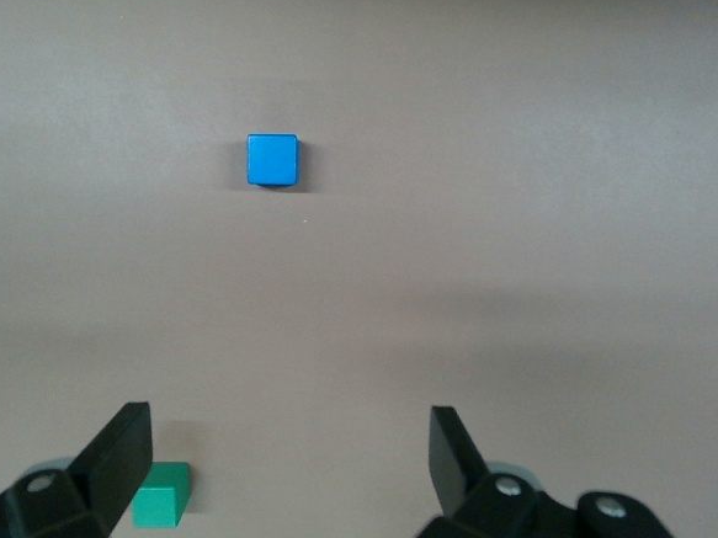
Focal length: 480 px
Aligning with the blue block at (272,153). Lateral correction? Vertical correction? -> Left: 4.0 cm; up: 11.4 cm.
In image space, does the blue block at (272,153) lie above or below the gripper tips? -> Above.
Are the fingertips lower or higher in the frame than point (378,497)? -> Higher.
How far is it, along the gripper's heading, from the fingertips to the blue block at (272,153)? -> ~32.7 cm.
